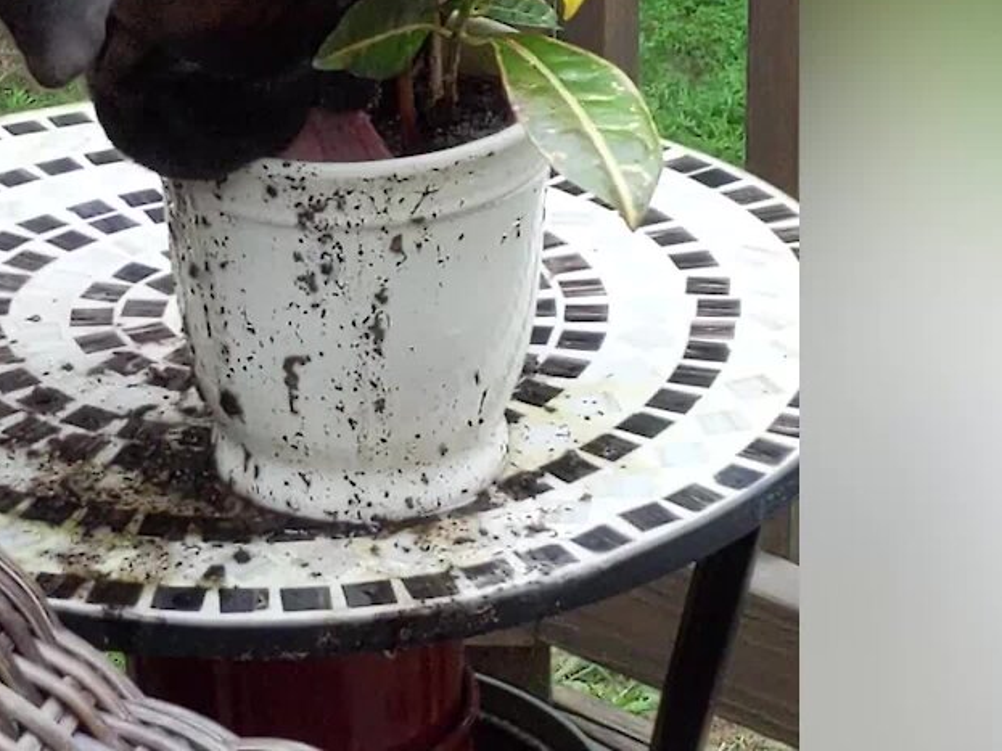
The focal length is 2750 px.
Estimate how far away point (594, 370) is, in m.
1.436
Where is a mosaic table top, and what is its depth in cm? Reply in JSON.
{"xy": [137, 428], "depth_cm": 139.5}
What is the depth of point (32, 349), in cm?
144.5
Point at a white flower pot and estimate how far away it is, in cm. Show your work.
Position in the image: (362, 324)
Endpoints: (264, 504), (512, 126)
Size in the image = sqrt((512 - 264)**2 + (504 - 126)**2) = 452 px
Physical size ~ 21.2 cm
Depth = focal length * physical size / size in the image = 2750 * 21.2 / 452 = 129.0 cm
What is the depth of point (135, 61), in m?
1.387
